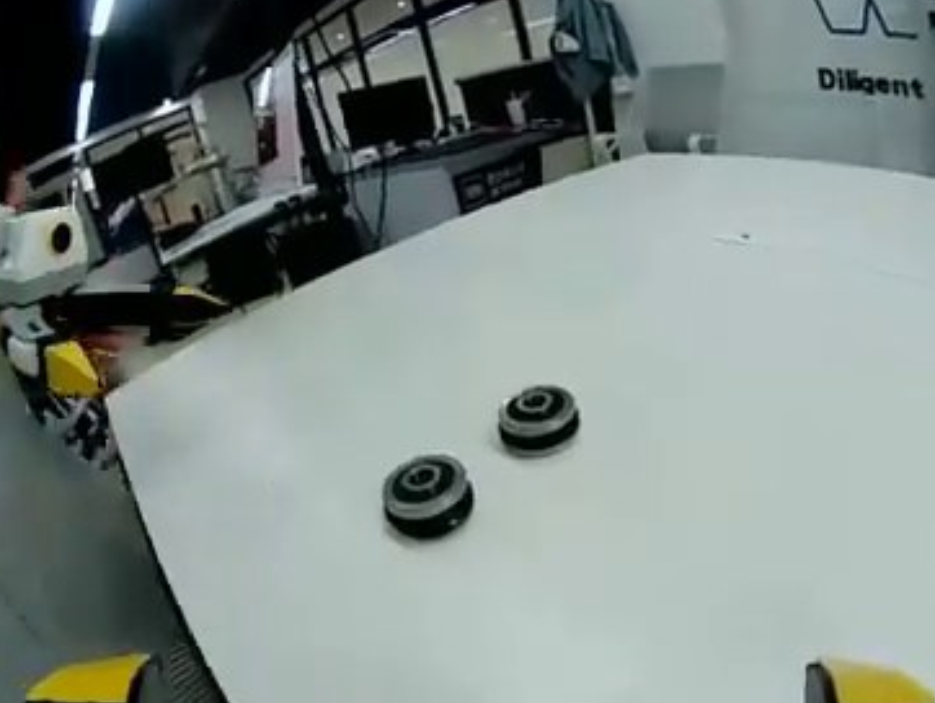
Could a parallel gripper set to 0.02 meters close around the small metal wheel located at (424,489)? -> no
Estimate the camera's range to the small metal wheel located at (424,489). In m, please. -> 0.246 meters
